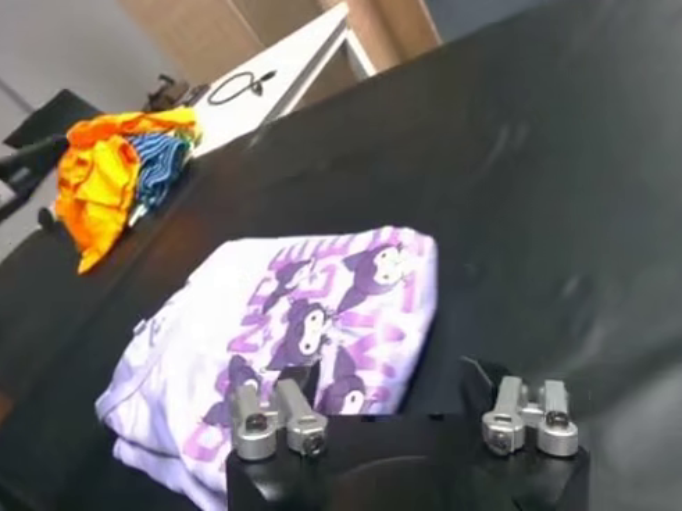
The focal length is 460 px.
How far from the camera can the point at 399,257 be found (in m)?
0.27

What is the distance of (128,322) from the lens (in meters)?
0.57

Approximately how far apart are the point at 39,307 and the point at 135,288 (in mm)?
381

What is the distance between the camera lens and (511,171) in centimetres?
32.7

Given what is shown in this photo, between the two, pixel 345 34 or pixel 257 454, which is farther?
pixel 345 34

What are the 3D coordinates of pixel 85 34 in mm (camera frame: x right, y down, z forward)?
(-2048, -1778, 3817)

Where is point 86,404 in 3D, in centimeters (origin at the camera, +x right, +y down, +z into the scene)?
(-26.7, 15.7, 49.3)

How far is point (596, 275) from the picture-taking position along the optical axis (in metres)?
0.23

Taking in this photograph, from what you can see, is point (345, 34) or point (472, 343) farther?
point (345, 34)

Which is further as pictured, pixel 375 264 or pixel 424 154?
pixel 424 154

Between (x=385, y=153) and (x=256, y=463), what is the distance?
368 mm

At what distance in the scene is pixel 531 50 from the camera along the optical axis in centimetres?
42.7

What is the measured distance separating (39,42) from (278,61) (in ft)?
11.14

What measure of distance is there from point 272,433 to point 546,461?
0.09 meters

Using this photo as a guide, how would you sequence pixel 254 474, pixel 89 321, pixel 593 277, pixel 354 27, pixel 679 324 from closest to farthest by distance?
1. pixel 254 474
2. pixel 679 324
3. pixel 593 277
4. pixel 89 321
5. pixel 354 27

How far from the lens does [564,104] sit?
0.34 m

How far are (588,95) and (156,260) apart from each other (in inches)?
22.32

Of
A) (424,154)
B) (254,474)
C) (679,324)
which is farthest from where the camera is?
(424,154)

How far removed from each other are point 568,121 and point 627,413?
0.740ft

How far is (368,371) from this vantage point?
0.826 ft

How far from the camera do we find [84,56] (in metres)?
3.81

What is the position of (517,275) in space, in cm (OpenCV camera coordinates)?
(10.4, 1.2, 26.3)

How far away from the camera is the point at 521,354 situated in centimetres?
22.8
